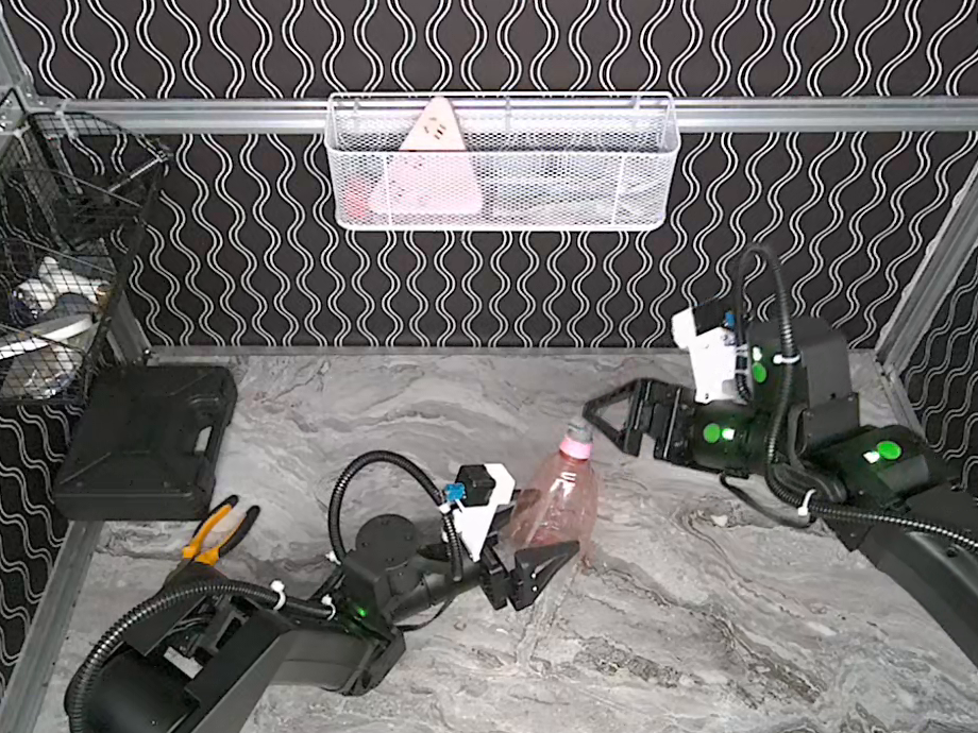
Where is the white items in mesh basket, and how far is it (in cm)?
(41, 353), 75.2 cm
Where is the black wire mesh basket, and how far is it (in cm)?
(15, 304), 86.0 cm
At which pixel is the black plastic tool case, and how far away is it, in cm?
(141, 440), 105.8 cm
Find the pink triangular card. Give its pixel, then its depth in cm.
(433, 173), 89.9 cm
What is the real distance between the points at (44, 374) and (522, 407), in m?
0.630
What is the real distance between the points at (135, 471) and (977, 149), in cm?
114.5
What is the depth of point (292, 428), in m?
1.141
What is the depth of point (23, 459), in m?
0.977
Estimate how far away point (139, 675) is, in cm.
49.6
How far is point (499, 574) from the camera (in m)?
0.749
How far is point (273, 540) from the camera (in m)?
1.023
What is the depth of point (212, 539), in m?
1.019
